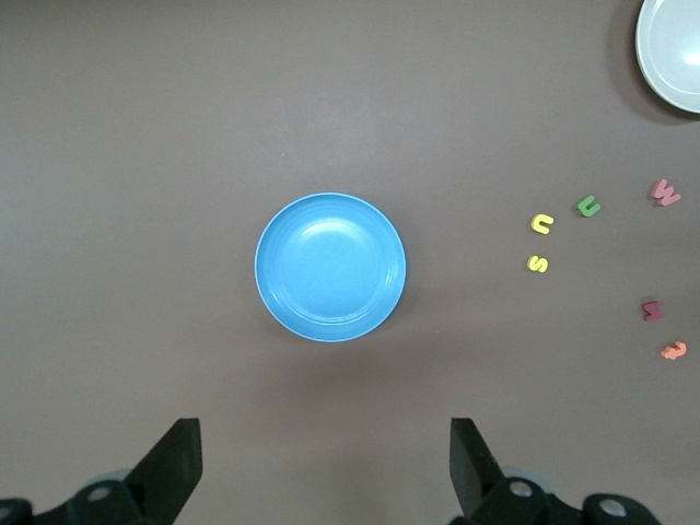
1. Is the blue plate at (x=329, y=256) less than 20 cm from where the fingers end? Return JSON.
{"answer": false}
